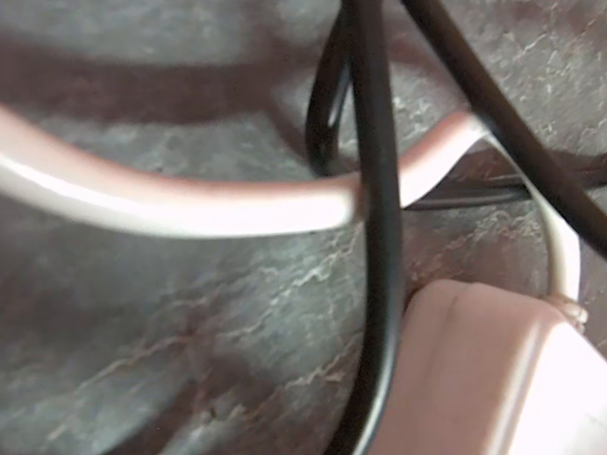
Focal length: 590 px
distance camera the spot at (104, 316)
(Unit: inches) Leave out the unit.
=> 3.2
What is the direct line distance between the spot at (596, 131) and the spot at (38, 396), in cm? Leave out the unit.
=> 15.7
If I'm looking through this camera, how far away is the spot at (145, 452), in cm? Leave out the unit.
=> 8.9
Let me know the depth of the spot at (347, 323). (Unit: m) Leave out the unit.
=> 0.113
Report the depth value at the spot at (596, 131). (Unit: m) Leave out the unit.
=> 0.170
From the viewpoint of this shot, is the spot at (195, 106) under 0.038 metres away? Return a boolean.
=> false
